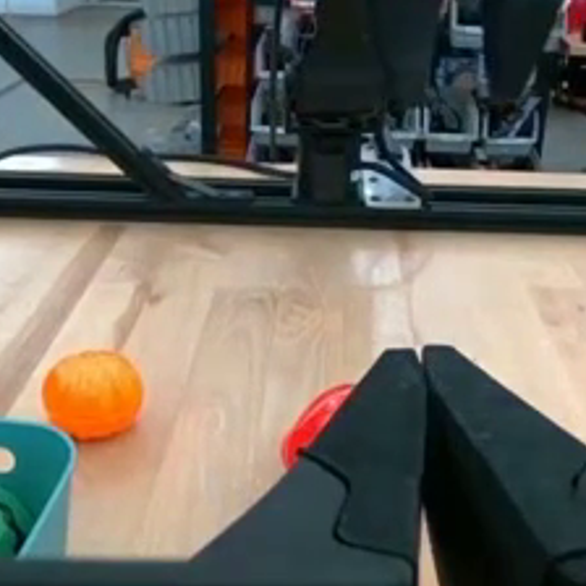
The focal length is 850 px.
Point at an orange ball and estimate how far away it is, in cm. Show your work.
Position in the image: (95, 380)
Edge pixels: (43, 396), (142, 396)
Size in the image = 142 − 43 = 99 px
True size ≈ 5.1 cm
Distance from the camera = focal length × true size ÷ size in the image = 850 × 5.1 ÷ 99 = 43.8 cm
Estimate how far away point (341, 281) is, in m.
0.642
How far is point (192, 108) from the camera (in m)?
2.911
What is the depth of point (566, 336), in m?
0.568
